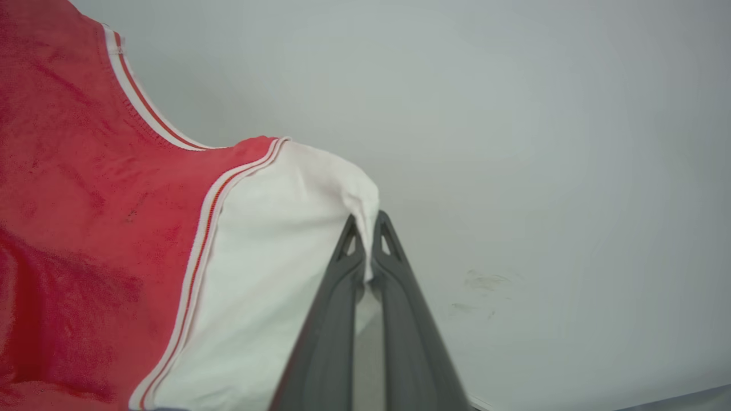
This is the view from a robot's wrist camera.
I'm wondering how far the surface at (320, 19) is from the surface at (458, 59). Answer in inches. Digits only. 7
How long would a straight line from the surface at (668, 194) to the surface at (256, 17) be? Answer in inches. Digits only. 22
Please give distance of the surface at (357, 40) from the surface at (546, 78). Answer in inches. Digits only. 9
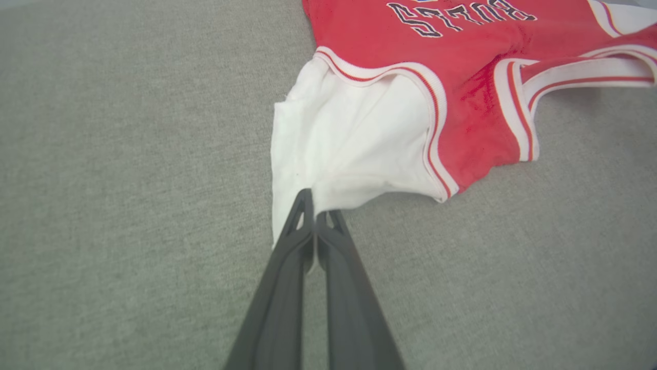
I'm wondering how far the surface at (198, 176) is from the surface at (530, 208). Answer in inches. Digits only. 9
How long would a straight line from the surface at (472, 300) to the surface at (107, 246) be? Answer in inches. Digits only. 8
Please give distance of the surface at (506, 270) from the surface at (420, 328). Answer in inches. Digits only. 3
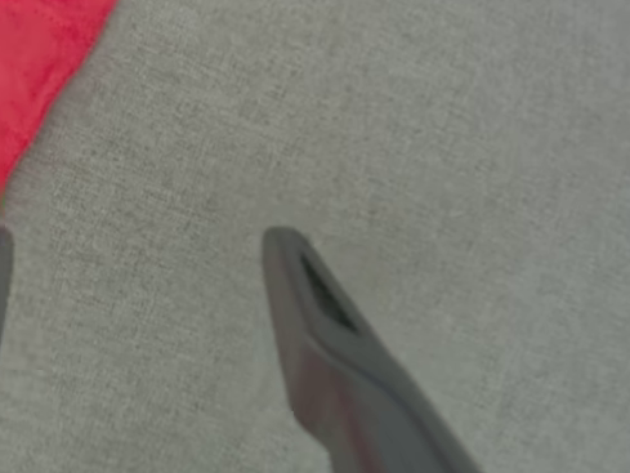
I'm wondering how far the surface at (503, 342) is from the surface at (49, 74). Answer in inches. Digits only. 8
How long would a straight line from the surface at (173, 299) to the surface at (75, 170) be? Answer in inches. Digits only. 2
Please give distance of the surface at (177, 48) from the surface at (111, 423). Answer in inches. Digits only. 5
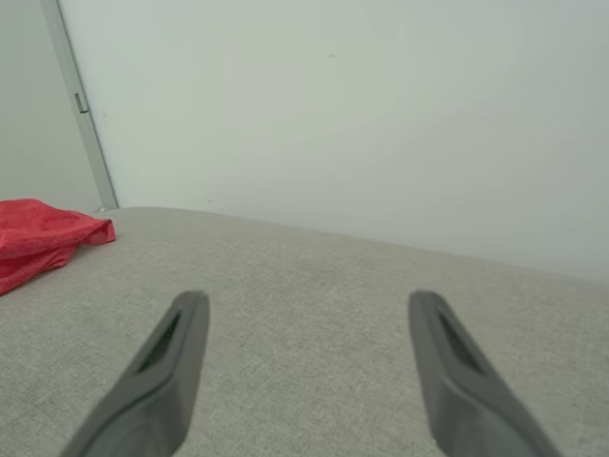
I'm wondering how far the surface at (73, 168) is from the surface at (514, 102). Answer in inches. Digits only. 32
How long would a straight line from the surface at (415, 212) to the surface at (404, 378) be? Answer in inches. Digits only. 16
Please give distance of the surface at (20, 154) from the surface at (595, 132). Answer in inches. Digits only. 35
